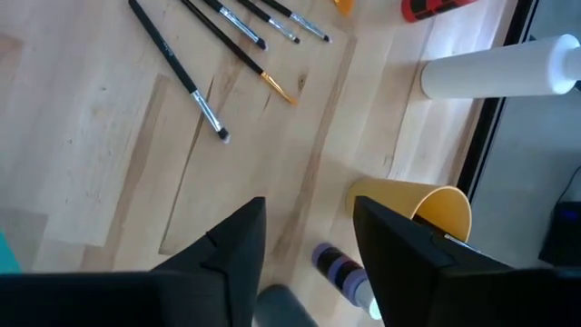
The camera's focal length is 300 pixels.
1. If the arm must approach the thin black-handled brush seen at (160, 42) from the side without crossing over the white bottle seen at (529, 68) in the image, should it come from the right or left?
left
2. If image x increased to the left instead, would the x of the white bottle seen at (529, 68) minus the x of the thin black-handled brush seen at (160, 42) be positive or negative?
negative
